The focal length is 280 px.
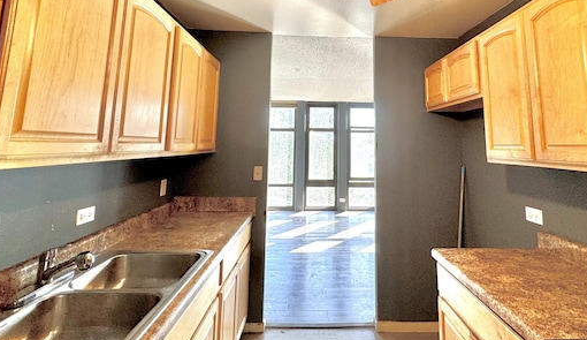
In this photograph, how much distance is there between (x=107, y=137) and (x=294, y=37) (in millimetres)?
2112

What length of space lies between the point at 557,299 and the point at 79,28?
190 centimetres

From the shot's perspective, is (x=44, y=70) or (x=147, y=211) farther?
(x=147, y=211)

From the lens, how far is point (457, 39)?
7.99ft

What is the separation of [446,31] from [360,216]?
5417mm

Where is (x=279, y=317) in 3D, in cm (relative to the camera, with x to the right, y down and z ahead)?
(-12, 137, 266)

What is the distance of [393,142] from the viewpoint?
8.06 ft

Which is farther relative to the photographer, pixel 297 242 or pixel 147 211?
pixel 297 242

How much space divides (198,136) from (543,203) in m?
2.28

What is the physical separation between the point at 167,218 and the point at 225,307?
0.96 m

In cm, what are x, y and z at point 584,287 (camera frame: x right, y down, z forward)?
(116, 47, 103)

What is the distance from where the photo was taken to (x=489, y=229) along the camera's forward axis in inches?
80.3

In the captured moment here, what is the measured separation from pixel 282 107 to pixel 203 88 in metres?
5.81

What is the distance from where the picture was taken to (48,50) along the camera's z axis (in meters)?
0.88

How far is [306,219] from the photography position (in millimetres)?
6828

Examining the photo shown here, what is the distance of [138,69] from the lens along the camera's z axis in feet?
4.38

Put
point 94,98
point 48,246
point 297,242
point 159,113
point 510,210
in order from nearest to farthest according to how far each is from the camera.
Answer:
point 94,98 → point 48,246 → point 159,113 → point 510,210 → point 297,242

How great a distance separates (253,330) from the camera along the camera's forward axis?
241cm

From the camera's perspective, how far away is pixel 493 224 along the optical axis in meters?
2.01

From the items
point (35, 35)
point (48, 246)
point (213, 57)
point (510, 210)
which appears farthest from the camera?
point (213, 57)

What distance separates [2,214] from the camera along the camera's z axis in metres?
1.11

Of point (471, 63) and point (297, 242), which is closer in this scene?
point (471, 63)

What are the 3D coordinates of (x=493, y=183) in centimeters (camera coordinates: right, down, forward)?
(152, 10, 200)
